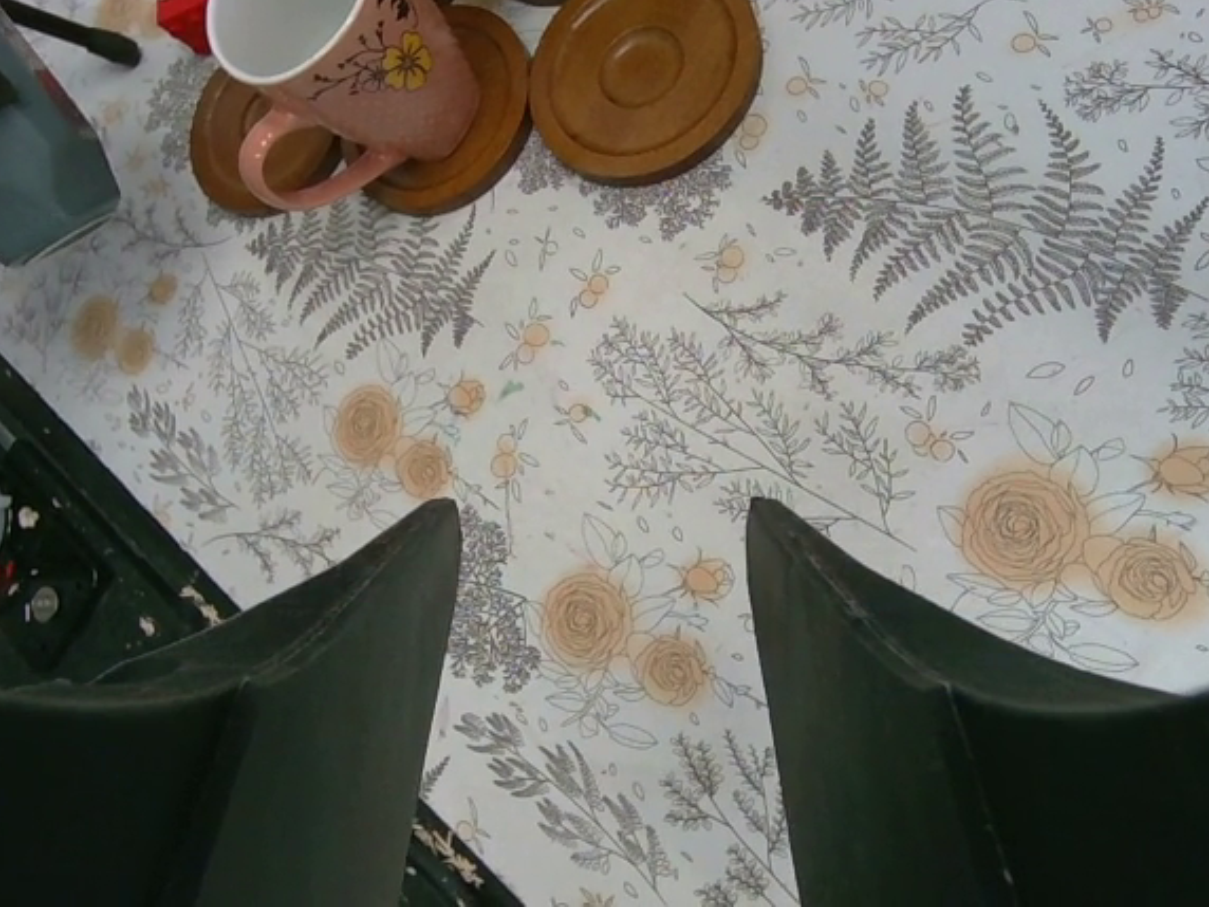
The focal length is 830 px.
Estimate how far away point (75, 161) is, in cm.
35.7
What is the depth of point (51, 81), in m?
0.361
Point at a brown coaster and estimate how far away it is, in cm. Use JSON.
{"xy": [647, 62], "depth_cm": 37.6}
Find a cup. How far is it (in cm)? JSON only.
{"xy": [366, 24], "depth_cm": 30.8}
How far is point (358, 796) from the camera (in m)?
0.089
